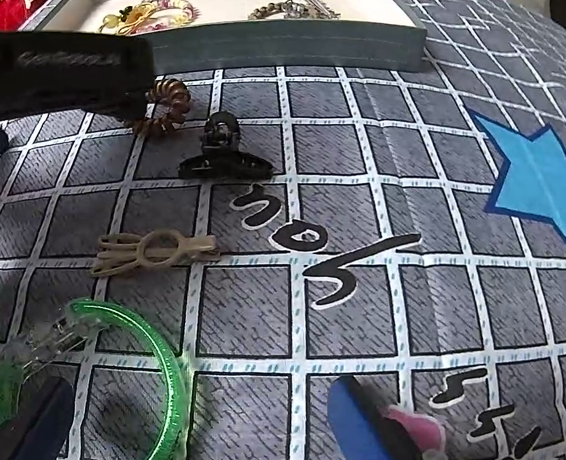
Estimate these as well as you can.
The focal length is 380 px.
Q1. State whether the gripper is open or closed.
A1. Open.

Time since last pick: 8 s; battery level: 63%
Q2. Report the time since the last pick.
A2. The time since the last pick is 8 s.

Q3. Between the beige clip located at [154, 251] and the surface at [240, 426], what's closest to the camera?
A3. surface at [240, 426]

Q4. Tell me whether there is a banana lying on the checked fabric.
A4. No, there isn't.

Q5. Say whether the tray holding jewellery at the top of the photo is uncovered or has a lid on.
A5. Uncovered, no lid.

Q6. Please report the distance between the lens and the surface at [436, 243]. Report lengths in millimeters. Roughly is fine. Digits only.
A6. 158

